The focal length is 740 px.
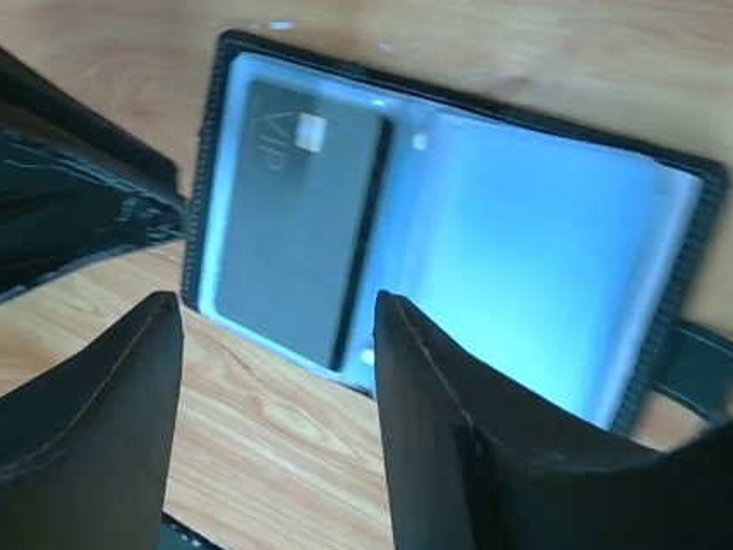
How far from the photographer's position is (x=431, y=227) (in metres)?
0.22

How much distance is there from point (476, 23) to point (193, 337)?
0.16m

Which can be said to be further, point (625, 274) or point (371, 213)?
point (371, 213)

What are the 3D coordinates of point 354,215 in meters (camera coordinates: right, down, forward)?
(-0.004, -0.018, 0.226)

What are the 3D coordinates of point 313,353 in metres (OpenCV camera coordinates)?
(-0.019, 0.026, 0.248)

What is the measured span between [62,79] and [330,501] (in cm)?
19.5

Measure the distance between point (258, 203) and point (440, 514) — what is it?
0.17 metres

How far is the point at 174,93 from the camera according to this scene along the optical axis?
258 mm

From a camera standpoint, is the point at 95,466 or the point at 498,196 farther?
the point at 498,196

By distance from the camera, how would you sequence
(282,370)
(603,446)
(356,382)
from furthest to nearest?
(282,370)
(356,382)
(603,446)

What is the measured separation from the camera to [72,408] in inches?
3.34

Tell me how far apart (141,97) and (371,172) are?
10.4cm

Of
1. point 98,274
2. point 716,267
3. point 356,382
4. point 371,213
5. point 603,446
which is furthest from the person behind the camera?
point 98,274

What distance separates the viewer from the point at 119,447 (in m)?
0.09

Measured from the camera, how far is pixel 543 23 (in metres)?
0.20

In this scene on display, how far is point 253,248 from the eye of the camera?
9.76 inches

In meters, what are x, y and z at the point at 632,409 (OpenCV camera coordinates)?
(0.070, 0.035, 0.208)

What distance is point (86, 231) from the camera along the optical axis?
0.19m

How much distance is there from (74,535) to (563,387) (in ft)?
0.53

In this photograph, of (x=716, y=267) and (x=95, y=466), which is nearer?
(x=95, y=466)

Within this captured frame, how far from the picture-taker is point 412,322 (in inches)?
4.91

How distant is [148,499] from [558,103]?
0.476 feet

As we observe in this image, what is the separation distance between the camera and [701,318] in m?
0.20
